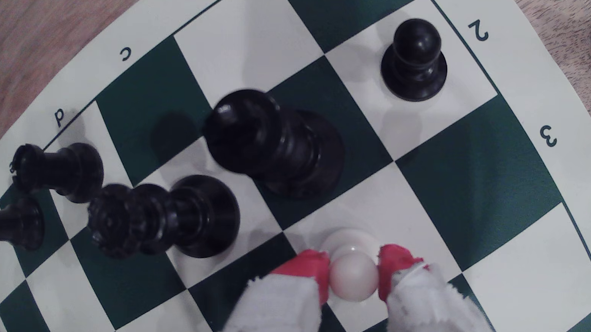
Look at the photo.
<question>What's the camera's distance to the surface at (322, 162)? [m]</question>
<answer>0.121</answer>
<question>Estimate depth: the surface at (555, 100). [m]</question>
<answer>0.118</answer>
<question>What is the distance between the surface at (283, 52) and the surface at (533, 19), measured point to point? [m]</question>
<answer>0.078</answer>
<question>Please compute the straight-line distance between the surface at (442, 74) and the surface at (479, 218). [m]</question>
<answer>0.041</answer>
<question>what depth is the surface at (283, 52) at
[m]</question>
<answer>0.136</answer>
<question>What's the distance from my viewpoint to the surface at (442, 74)? [m]</question>
<answer>0.121</answer>
<question>How much distance separates the camera from the surface at (531, 50)? [m]</question>
<answer>0.121</answer>
<question>Depth to the surface at (533, 19), please. [m]</question>
<answer>0.122</answer>
